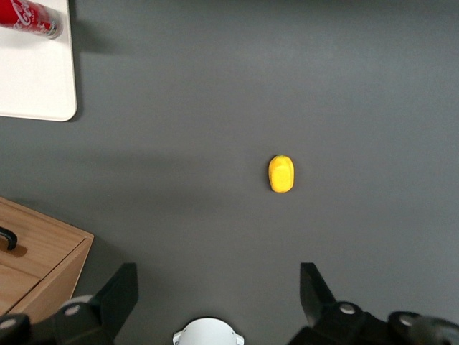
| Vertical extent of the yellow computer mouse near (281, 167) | 4.2 centimeters |
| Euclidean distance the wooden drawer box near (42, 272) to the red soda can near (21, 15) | 43.0 centimeters |
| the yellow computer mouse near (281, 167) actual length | 7.4 centimeters |
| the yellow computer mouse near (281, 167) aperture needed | 5.0 centimeters |
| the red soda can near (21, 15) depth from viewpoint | 41.9 centimeters |
